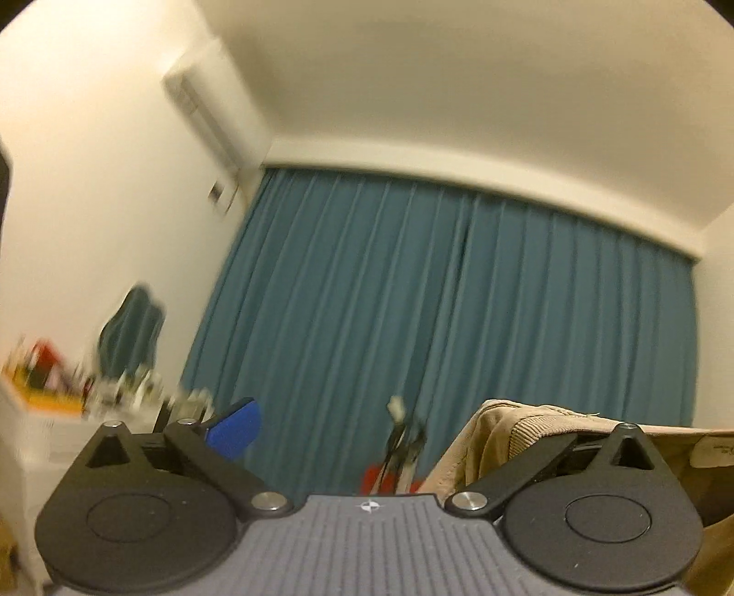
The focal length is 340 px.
Question: Based on this photo, what's the distance between the air conditioner at column 202, row 114 and the point at column 464, row 239? I need it in metres. If it isn't there, say 'absent'.
Answer: 1.58 meters

Question: Guess how far the blue curtain at column 436, row 321 is from the lens. I need it in metres. If it isn't there, say 'absent'.
Answer: 1.70 meters

Question: If I drew a straight line from the point at column 374, row 343 to the point at column 314, row 107, how long would it be? I need it in metres.
Answer: 1.45 meters

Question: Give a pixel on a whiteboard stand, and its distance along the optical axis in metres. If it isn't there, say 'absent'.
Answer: absent

